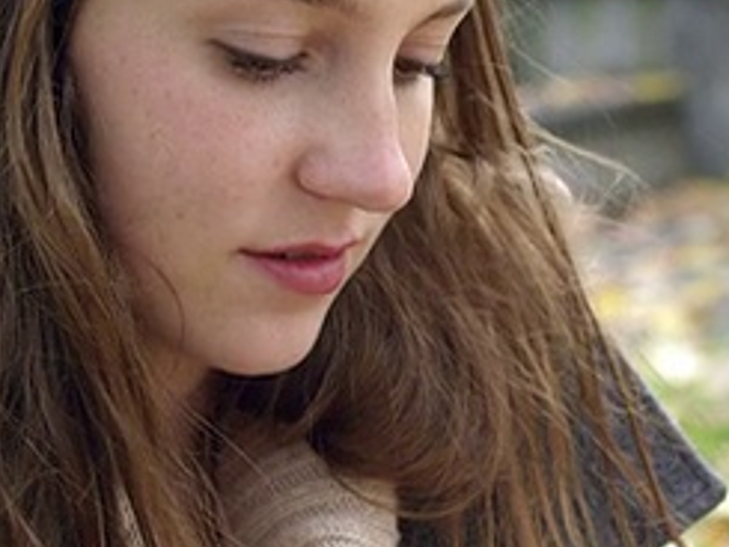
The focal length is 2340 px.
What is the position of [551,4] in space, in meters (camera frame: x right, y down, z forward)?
(0.50, -0.72, 6.23)

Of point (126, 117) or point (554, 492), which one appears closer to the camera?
point (126, 117)

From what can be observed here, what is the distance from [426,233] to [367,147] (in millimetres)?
305

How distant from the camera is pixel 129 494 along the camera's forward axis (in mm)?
1490

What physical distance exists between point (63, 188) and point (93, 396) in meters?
0.15

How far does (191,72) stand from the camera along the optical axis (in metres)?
1.39

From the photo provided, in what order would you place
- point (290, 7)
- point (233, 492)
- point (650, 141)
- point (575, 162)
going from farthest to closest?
point (650, 141) > point (575, 162) > point (233, 492) > point (290, 7)

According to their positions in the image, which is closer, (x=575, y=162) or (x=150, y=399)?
(x=150, y=399)

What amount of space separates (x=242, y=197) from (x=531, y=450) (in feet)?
1.21

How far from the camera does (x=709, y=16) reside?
6.44 metres

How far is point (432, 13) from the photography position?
144 cm

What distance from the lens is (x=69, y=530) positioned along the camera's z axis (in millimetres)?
1474

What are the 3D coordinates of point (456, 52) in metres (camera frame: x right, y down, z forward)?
(0.07, -0.16, 1.70)

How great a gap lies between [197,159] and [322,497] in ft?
1.03

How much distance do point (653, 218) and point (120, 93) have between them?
14.8ft

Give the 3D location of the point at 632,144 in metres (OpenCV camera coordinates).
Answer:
(0.73, -0.36, 6.39)

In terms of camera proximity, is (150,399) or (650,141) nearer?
(150,399)

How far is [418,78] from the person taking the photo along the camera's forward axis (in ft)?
4.87

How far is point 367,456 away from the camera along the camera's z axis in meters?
1.63

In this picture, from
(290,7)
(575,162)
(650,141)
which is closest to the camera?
(290,7)

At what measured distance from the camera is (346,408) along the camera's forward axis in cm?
165

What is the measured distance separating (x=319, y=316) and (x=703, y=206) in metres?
4.61

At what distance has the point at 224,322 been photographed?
1.46 m
